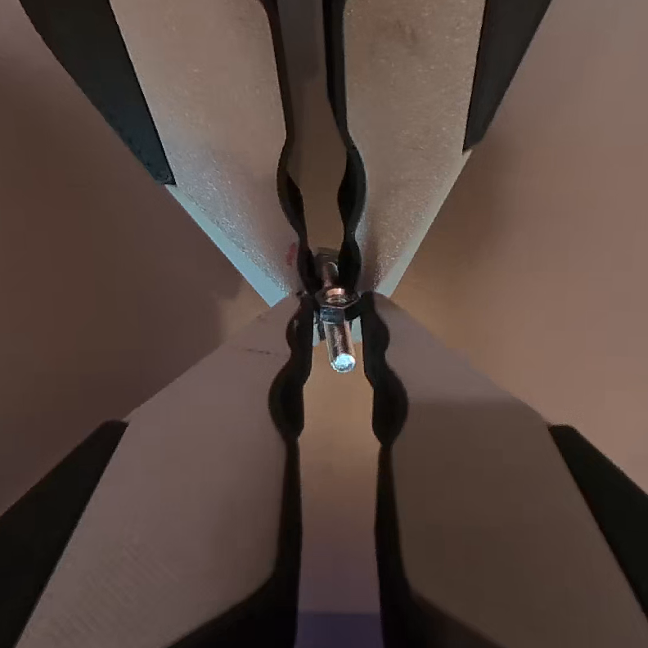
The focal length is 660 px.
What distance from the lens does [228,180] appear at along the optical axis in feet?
0.43

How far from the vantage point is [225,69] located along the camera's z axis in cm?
11.8

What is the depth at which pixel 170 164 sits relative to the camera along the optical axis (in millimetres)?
129

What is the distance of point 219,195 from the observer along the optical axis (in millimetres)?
134

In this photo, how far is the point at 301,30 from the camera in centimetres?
20.8

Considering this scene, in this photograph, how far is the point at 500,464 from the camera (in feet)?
0.29

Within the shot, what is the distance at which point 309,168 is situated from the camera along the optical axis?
0.717 feet

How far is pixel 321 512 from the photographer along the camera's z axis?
0.25m
